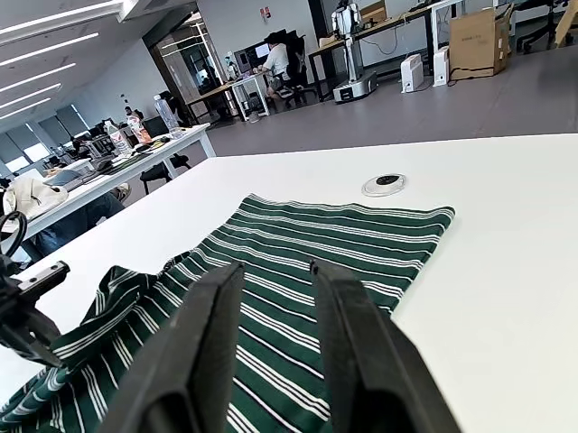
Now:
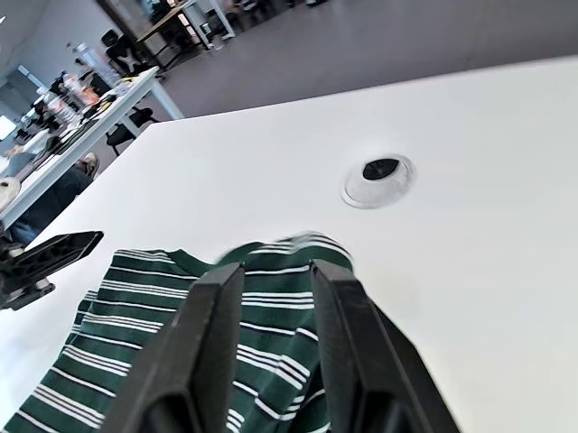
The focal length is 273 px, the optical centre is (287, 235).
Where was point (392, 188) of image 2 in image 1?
[394, 187]
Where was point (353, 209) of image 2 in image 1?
[368, 197]
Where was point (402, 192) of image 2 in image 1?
[400, 189]
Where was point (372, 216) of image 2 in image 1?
[380, 200]
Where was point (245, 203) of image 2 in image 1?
[290, 198]
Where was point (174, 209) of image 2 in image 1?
[232, 202]
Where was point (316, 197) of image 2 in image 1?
[344, 193]
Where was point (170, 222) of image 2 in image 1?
[229, 209]
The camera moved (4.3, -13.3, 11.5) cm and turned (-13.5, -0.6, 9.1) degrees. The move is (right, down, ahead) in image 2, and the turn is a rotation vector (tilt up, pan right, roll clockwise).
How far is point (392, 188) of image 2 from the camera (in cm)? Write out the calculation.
Same point in image 1: (394, 187)
Lens distortion: small
Without the rotation = (394, 187) rotated by (13.5, 0.6, -9.1) degrees = (391, 98)
Shift in y = 98 - 188 = -90 px
Pixels from centre = 98 - 235 = -137 px
Depth = (focal length × move down - pixels from centre × move ahead) / shift = (273 × (-13.3) - (-137) × 11.5) / (-90) = (-3630.9 - (-1575.5)) / (-90) = -2055.4 / (-90) = 22.8 cm
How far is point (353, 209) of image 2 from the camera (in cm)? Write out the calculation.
Same point in image 1: (368, 197)
Lens distortion: small
Without the rotation = (368, 197) rotated by (13.5, 0.6, -9.1) degrees = (364, 114)
Shift in y = 114 - 209 = -95 px
Pixels from centre = 114 - 235 = -121 px
Depth = (focal length × move down - pixels from centre × move ahead) / shift = (273 × (-13.3) - (-121) × 11.5) / (-95) = (-3630.9 - (-1391.5)) / (-95) = -2239.4 / (-95) = 23.6 cm
